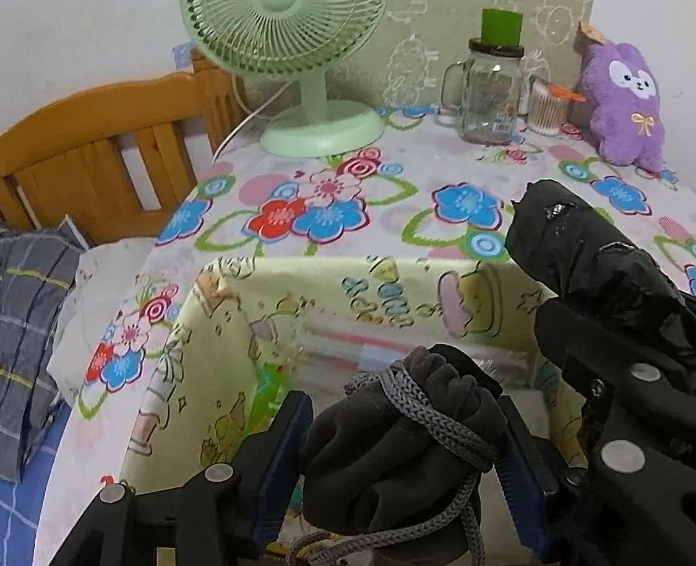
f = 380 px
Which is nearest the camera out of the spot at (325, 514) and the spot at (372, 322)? the spot at (325, 514)
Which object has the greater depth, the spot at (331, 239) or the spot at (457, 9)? the spot at (457, 9)
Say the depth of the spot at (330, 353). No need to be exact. 0.17 metres
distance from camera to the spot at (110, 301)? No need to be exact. 0.43 metres
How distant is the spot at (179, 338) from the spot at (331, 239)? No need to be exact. 0.21 metres
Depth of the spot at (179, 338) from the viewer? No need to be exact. 0.15 metres
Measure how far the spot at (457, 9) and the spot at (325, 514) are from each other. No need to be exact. 0.62 metres
